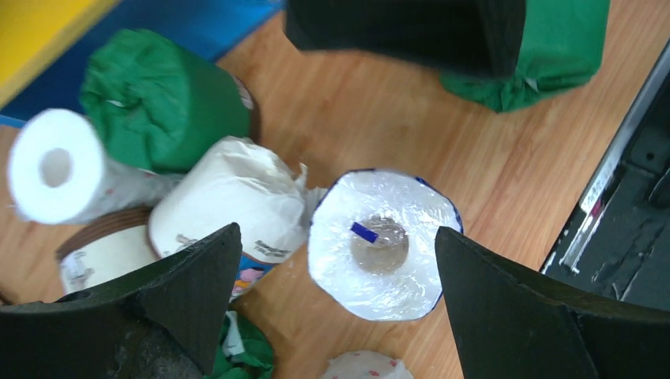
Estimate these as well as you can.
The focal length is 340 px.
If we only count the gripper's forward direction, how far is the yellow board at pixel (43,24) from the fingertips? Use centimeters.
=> 21.1
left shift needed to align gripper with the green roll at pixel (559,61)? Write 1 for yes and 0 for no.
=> 0
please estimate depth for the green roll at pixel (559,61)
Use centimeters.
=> 23.1
